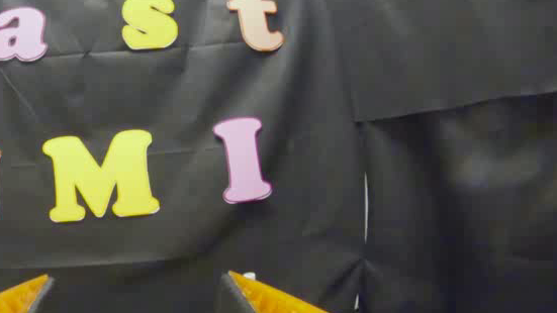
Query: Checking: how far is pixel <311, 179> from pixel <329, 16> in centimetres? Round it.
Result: Best guess: 78 cm.
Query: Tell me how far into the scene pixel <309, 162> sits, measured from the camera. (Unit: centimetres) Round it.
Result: Approximately 118 cm.
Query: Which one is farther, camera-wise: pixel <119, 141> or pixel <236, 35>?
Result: Farther: pixel <236, 35>
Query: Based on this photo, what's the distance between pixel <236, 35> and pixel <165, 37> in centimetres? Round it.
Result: The distance is about 27 cm.
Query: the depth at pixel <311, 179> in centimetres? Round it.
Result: About 117 cm from the camera.
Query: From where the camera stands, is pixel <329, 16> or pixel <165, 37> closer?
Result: I'd say pixel <165, 37>.
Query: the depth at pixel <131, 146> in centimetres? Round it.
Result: It's roughly 94 cm from the lens.
